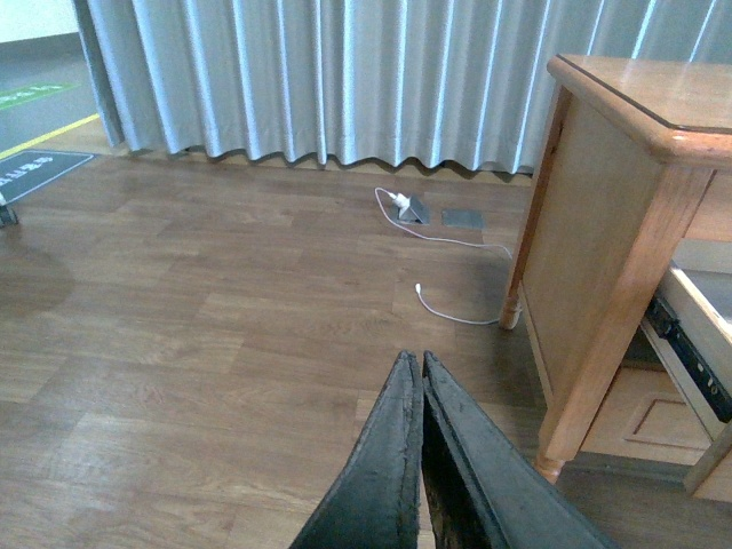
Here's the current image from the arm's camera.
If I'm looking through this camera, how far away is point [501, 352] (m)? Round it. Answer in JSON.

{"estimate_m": 0.91}

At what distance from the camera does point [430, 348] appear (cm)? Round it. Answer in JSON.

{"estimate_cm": 92}

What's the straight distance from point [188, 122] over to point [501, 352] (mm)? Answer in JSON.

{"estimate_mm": 1437}

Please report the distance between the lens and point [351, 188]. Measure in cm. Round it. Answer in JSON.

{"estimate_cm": 159}

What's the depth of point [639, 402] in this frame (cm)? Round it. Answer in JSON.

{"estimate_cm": 51}

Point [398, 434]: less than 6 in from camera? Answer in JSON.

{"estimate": true}

